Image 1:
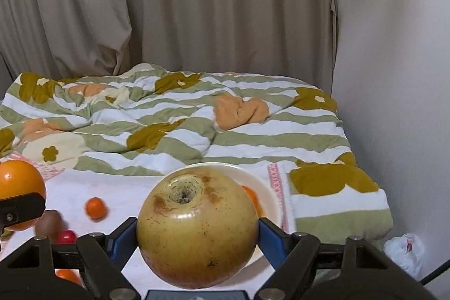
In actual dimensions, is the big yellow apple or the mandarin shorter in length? the mandarin
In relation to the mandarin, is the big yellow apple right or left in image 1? right
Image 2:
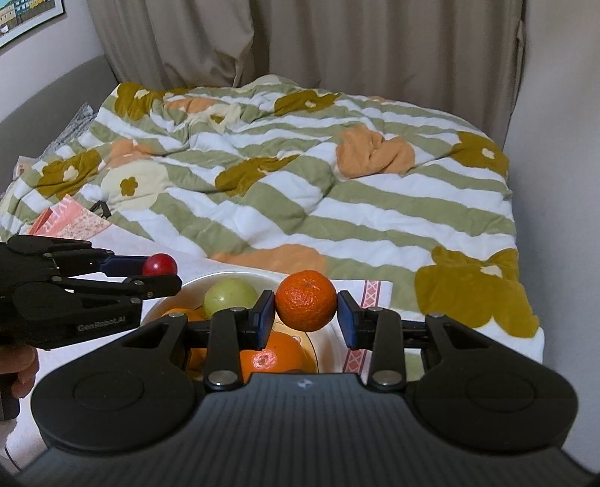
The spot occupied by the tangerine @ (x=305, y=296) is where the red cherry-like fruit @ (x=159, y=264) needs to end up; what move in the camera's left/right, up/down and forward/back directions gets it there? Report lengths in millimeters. 121 mm to the right, 2 mm down, 83 mm back
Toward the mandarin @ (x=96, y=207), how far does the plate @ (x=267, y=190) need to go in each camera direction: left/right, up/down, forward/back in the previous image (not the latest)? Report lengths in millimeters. 268 mm to the left, 30 mm down, 7 mm forward
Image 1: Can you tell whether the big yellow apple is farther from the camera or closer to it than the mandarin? closer
